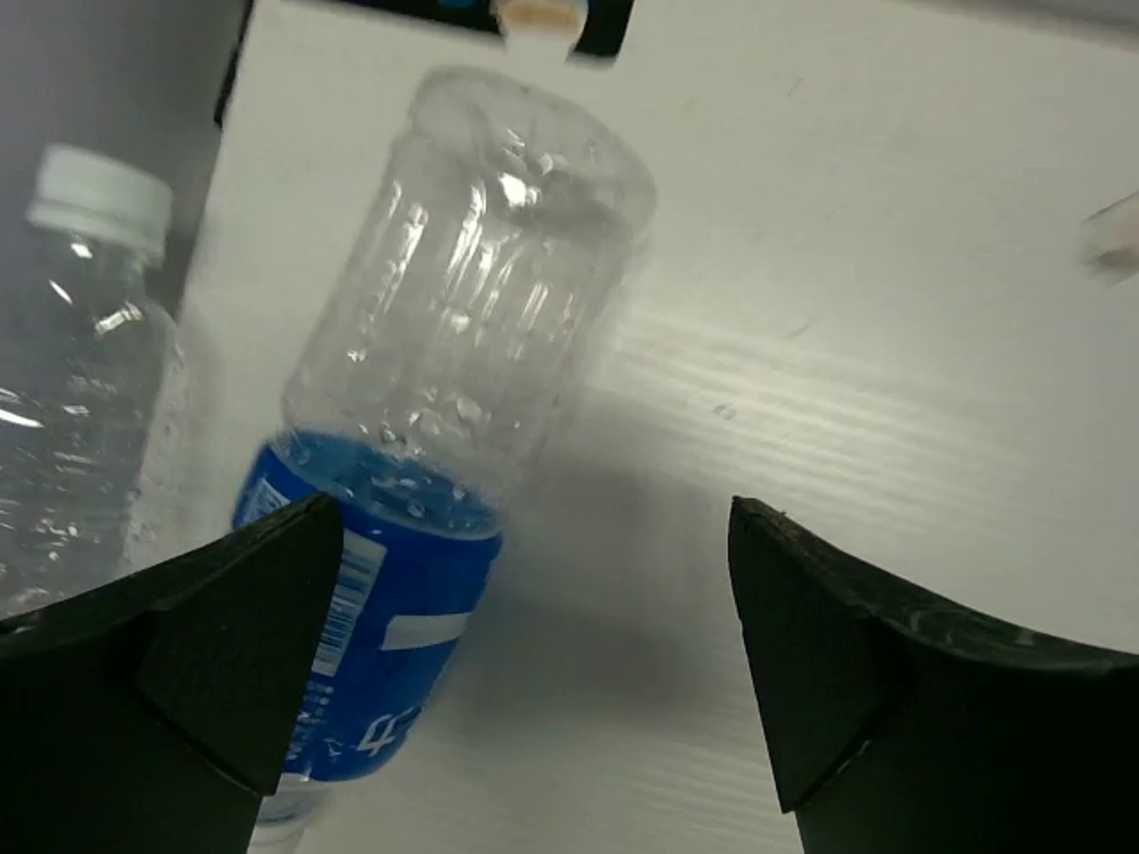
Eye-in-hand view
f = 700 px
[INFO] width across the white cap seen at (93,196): 2 cm
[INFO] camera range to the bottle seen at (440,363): 21 cm
